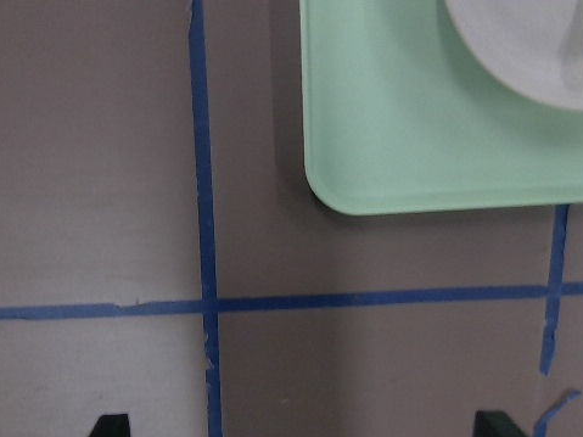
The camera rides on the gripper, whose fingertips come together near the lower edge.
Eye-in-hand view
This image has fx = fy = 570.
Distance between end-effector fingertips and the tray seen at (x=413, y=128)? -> 10.5 inches
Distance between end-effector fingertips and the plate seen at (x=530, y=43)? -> 12.6 inches
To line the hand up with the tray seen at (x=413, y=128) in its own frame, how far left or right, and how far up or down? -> 3.2 inches to the right, 3.8 inches up
